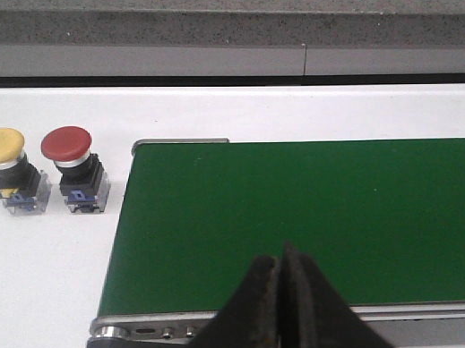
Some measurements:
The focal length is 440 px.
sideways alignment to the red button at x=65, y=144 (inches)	left 6.5
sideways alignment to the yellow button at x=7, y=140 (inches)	left 8.4
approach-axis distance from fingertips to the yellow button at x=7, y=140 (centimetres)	24.9
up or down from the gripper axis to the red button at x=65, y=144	down
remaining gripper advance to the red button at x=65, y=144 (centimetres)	24.6
